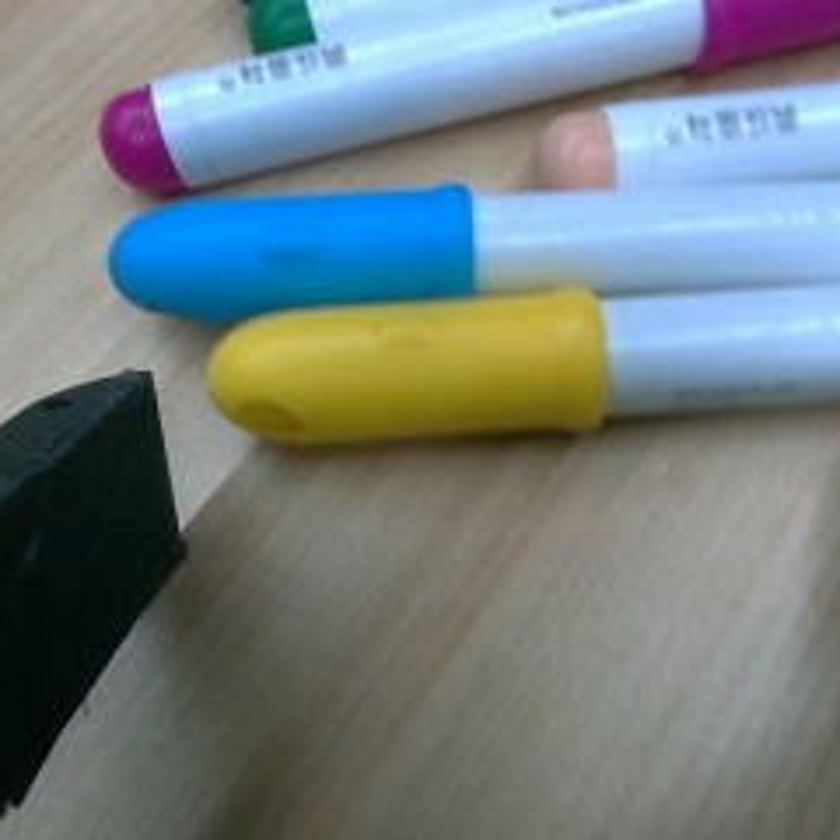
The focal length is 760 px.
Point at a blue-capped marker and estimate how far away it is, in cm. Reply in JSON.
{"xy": [323, 250], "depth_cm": 9.6}
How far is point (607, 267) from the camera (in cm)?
9.6
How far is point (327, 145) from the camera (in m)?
0.114
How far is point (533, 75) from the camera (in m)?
0.114
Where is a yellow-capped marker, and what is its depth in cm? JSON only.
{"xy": [446, 365], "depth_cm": 9.0}
